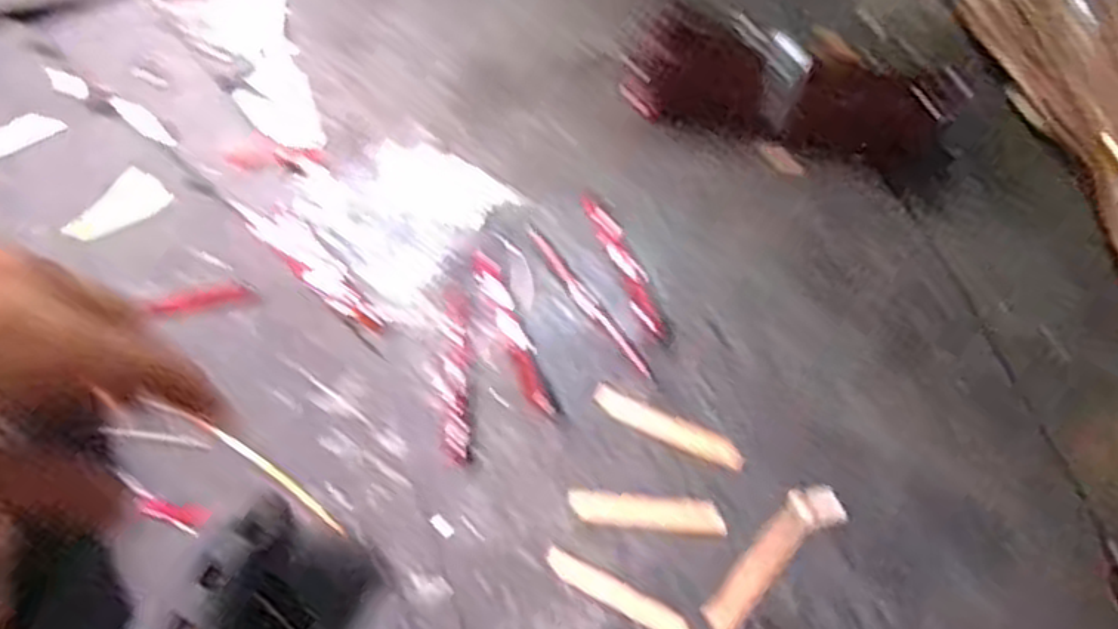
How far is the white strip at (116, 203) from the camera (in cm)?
80.6
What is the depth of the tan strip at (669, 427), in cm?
71.4
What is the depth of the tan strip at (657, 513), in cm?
68.6
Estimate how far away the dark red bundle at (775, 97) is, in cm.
82.4
